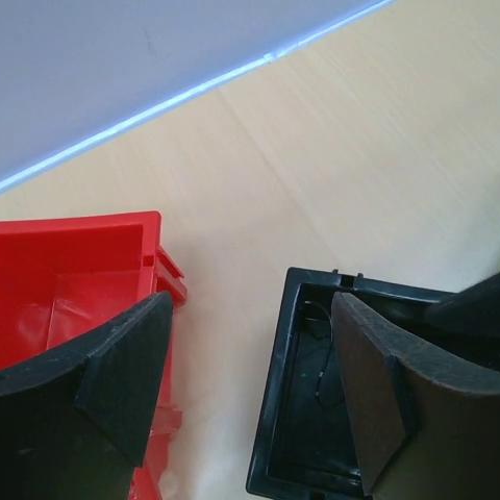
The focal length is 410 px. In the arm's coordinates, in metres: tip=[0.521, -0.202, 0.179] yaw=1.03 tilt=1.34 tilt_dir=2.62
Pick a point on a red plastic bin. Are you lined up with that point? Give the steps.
Red plastic bin: at (51, 278)
Spot straight below the gripper: (268, 349)
Offset right in the image ≈ -0.172 m
Offset up in the image ≈ 0.071 m
Image right, in the arm's axes = (cos(yaw), sin(yaw)) = (cos(1.03), sin(1.03)) = (0.515, 0.857)
Image up, in the arm's axes = (-sin(yaw), cos(yaw)) = (-0.857, 0.515)
Move = offset right × image right + offset up × image up = -0.172 × (0.515, 0.857) + 0.071 × (-0.857, 0.515) = (-0.149, -0.111) m
Goal = tip + move = (0.521, -0.202) + (-0.149, -0.111) = (0.372, -0.313) m
Length of the move = √((-0.149)² + (-0.111)²) = 0.186 m
Lined up (within 0.02 m)? 0.186 ≥ 0.02, so no
